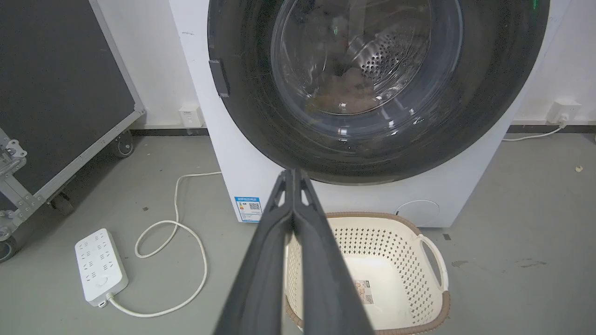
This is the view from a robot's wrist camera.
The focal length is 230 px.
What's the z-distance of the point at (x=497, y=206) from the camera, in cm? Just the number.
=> 71
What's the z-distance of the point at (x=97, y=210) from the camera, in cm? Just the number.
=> 82
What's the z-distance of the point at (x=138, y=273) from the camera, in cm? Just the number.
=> 61
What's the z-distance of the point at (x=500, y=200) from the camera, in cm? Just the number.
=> 72
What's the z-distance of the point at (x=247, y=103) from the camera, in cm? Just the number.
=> 41
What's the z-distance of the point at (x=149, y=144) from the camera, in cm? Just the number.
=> 115
